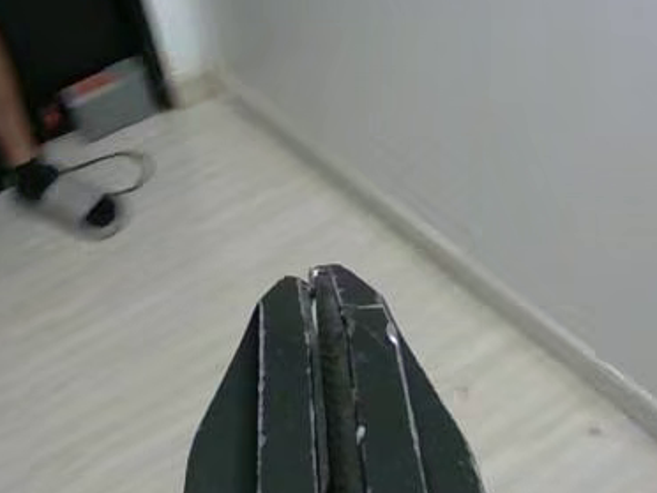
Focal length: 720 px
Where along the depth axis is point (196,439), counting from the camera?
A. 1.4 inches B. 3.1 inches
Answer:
B
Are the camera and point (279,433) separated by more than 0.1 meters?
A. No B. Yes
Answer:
A
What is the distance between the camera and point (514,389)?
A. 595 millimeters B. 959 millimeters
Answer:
B
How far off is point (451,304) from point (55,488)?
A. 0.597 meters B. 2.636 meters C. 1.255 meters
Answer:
A
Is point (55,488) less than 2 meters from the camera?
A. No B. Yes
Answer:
B
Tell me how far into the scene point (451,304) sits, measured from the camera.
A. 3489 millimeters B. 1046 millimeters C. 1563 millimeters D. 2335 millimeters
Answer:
B
